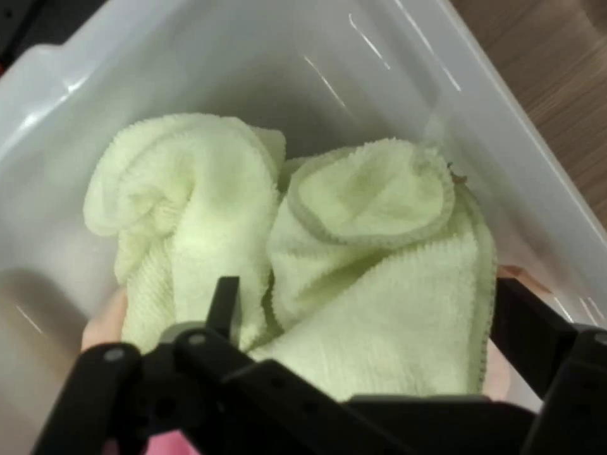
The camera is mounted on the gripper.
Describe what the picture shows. A black gripper reaches over crumpled pale green cloth in a whitish plastic bin, with bits of something peach showing beside the cloth and a wood-look surface outside the bin.
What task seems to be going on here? Handling cloth in a bin
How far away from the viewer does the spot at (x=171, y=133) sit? 17cm.
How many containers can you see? Just one
